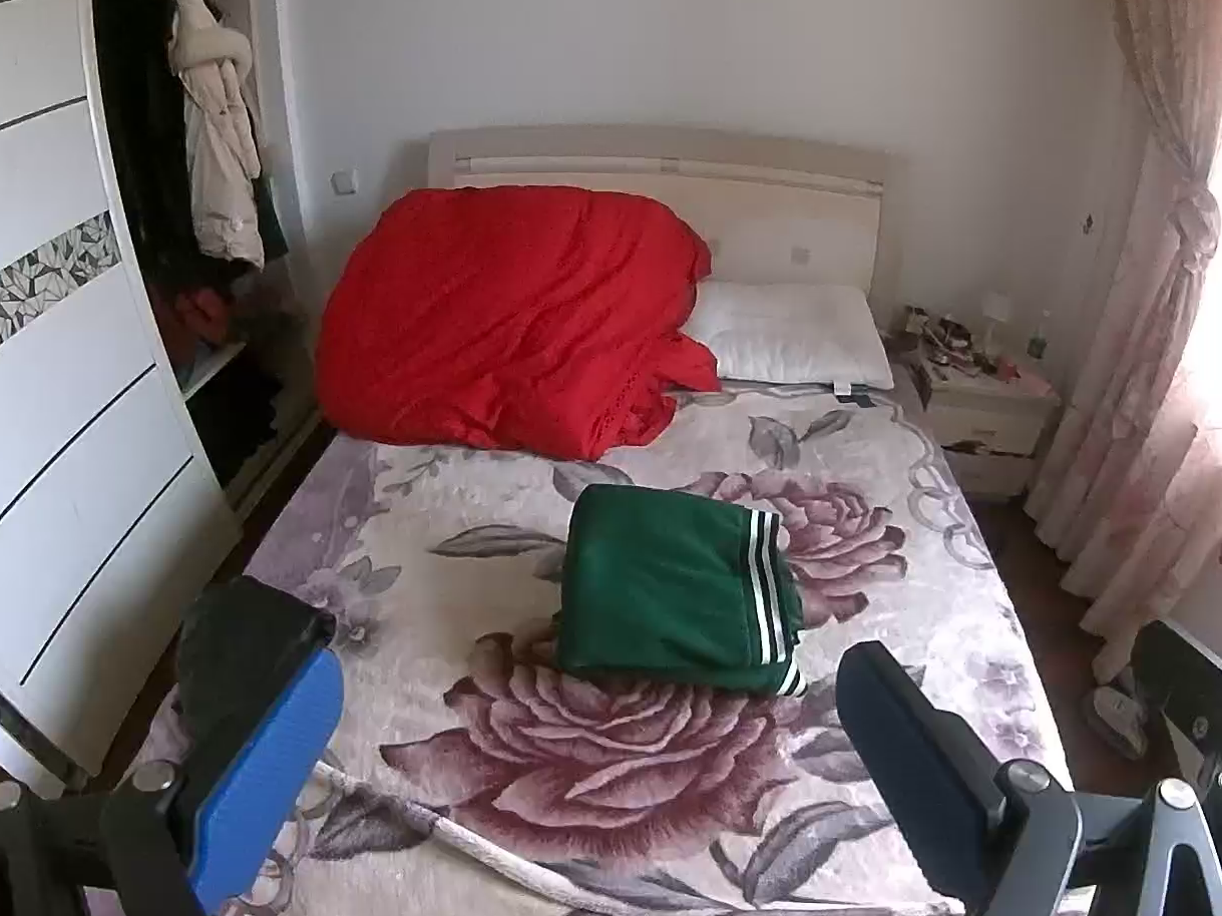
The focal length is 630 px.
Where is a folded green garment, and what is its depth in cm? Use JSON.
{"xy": [666, 585], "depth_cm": 76.9}
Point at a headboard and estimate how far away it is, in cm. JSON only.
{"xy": [662, 158], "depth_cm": 150.9}
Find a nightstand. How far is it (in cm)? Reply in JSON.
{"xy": [987, 409], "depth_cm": 147.3}
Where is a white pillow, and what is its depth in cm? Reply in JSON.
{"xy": [789, 339], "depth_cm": 141.1}
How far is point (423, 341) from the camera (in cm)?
117.9
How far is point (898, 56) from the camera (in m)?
1.305
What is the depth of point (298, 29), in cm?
140.7
